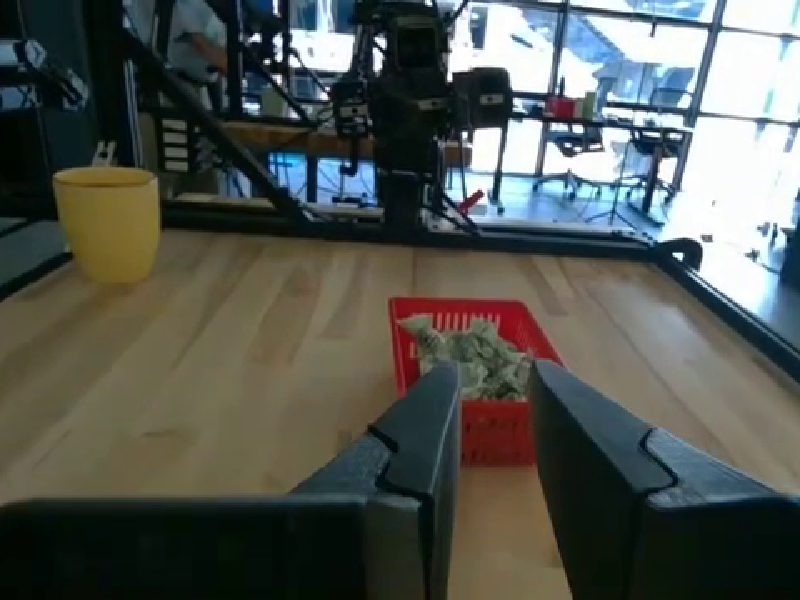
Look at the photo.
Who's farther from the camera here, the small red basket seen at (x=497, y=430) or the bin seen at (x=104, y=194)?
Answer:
The bin.
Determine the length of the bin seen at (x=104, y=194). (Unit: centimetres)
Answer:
11.7 centimetres.
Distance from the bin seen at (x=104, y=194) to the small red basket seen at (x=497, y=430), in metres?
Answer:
0.416 metres.
